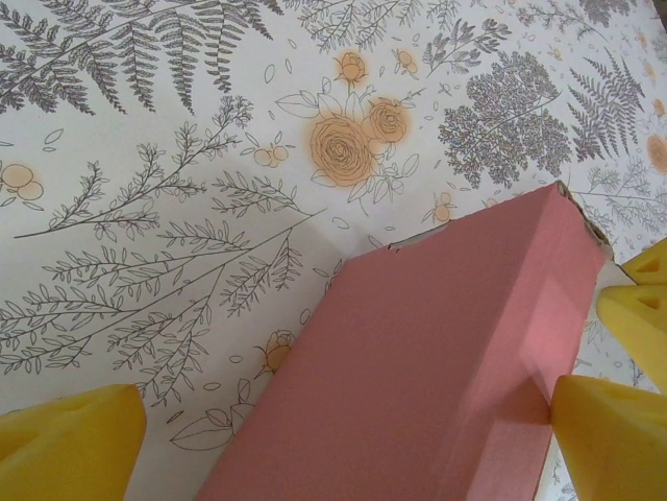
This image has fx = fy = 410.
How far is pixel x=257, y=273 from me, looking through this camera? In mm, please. 201 millimetres.
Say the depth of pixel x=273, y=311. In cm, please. 20.1 centimetres.
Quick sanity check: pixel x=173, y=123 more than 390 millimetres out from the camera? No.
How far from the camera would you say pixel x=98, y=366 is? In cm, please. 16.4 centimetres.
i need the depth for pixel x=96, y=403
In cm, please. 8.1 centimetres.
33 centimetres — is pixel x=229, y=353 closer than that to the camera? Yes.
